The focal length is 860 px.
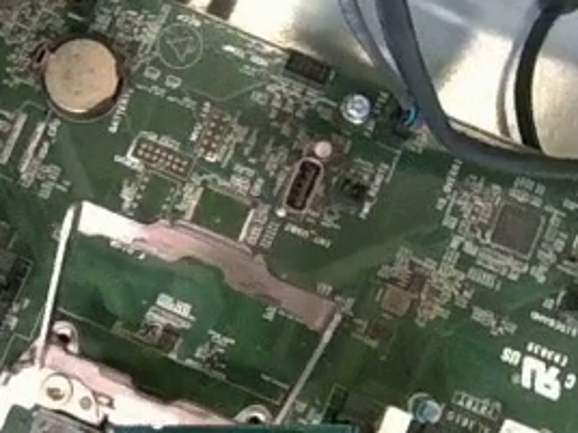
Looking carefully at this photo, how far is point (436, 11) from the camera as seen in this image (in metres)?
0.255

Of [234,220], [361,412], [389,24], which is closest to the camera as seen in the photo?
[389,24]

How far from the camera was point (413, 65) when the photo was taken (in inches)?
7.74

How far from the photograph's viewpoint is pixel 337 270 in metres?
0.231

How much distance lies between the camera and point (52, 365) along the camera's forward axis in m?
0.213

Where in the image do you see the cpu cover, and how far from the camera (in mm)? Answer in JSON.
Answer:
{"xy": [195, 278], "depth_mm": 227}

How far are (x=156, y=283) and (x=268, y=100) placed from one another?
5.8 cm

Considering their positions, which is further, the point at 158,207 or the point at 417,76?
the point at 158,207

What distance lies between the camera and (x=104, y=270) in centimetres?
22.5

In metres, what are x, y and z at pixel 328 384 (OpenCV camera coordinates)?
(0.010, 0.044, 0.228)

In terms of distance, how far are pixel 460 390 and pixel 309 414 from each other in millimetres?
40

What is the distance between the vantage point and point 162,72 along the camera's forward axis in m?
0.232

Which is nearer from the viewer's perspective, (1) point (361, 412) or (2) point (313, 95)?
(1) point (361, 412)

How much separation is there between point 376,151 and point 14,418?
0.393 feet

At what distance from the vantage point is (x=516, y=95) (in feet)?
0.807

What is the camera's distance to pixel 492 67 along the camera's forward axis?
0.835 feet

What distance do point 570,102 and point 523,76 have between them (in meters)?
0.021

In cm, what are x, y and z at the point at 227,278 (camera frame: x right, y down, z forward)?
(-1.7, 1.7, 22.8)
